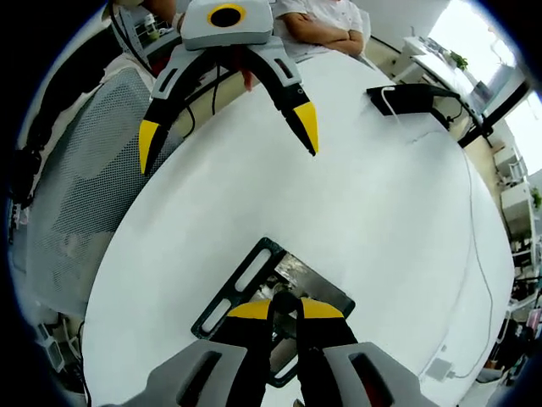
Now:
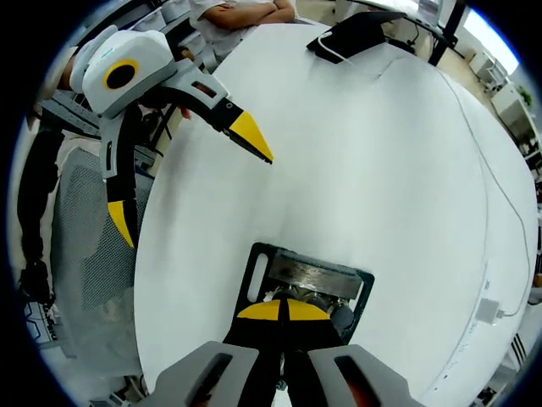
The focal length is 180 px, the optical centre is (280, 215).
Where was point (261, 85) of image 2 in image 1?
[316, 103]
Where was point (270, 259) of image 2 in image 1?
[275, 255]
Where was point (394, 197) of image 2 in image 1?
[391, 243]
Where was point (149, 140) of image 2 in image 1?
hidden
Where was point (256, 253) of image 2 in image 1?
[260, 247]
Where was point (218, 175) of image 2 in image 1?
[250, 162]
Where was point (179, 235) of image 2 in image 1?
[187, 199]
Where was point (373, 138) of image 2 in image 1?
[390, 189]
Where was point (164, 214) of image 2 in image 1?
[180, 173]
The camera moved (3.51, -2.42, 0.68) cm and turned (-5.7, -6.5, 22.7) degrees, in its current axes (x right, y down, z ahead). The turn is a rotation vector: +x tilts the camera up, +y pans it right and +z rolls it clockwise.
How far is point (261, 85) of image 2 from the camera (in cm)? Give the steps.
Match in image 1: (316, 103)
Lens distortion: too large to triangulate
Depth: about 22.1 cm
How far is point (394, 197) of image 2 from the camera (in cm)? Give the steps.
Match in image 1: (391, 243)
Lens distortion: too large to triangulate
Depth: about 18.0 cm
